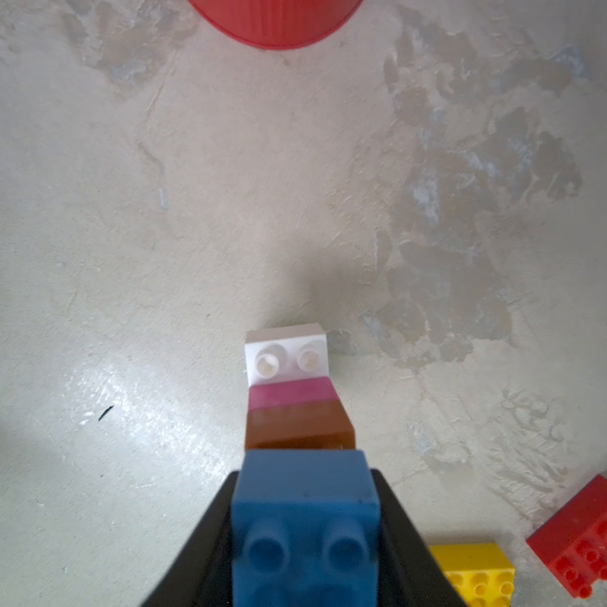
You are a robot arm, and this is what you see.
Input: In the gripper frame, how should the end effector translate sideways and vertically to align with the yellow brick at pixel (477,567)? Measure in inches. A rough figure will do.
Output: right: 4, down: 5
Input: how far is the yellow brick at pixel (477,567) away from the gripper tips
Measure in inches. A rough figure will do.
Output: 7
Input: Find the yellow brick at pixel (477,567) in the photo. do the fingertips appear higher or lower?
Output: higher
